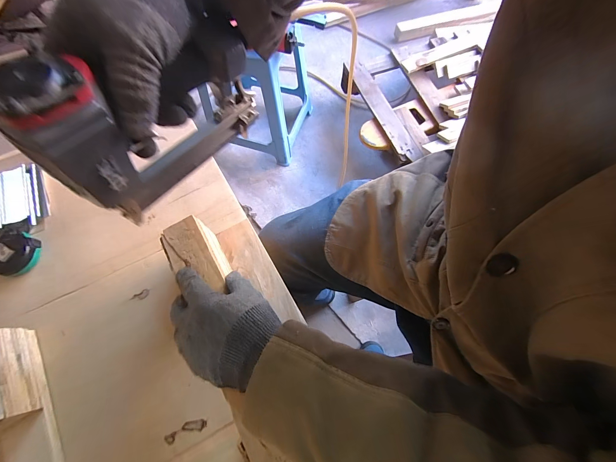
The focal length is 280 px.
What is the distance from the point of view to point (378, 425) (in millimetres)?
205

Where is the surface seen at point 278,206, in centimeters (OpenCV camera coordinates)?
(-12.6, -10.4, 116.8)

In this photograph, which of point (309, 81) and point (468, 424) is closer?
point (468, 424)

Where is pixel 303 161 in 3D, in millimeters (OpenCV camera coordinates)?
(-18, -312, 1234)

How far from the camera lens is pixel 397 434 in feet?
0.658

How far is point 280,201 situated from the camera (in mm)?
1174

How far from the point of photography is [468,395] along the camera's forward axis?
219 mm

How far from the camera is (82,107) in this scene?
0.571ft

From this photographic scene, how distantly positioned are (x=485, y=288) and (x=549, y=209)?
0.273 feet

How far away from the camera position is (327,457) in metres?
0.203

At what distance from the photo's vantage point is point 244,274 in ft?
1.421

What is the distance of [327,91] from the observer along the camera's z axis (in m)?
1.379

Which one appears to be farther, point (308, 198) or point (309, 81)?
point (309, 81)

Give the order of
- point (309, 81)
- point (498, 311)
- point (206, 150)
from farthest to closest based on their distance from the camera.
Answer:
point (309, 81) > point (206, 150) > point (498, 311)

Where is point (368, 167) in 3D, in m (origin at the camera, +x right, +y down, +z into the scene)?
(0.277, -0.291, 1.259)

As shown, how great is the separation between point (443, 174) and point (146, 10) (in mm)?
423

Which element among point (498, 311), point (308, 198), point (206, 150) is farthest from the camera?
point (308, 198)

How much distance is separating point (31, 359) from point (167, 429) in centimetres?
21.8

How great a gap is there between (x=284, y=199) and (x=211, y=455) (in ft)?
3.018

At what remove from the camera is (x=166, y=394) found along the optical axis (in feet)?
1.284

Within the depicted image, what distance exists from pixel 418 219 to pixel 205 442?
432mm

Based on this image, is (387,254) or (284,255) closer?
(387,254)

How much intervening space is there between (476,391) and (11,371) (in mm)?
544
